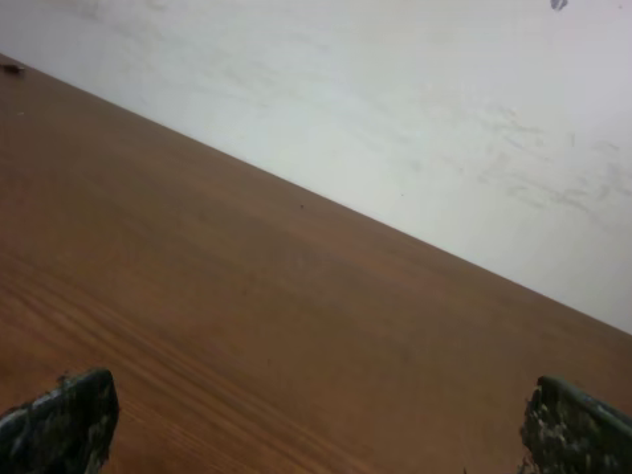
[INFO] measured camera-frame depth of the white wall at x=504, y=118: 53.1 cm
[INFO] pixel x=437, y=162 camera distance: 58.1 cm
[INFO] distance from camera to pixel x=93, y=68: 72.9 cm
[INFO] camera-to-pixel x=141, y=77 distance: 70.3 cm
